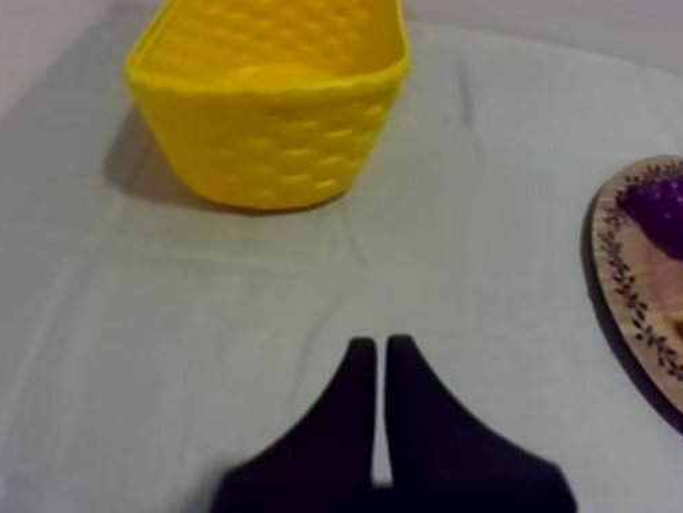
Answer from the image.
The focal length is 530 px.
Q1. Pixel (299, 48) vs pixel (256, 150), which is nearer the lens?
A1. pixel (256, 150)

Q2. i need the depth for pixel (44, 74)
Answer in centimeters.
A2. around 52.3 cm

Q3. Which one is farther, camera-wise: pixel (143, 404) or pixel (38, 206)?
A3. pixel (38, 206)

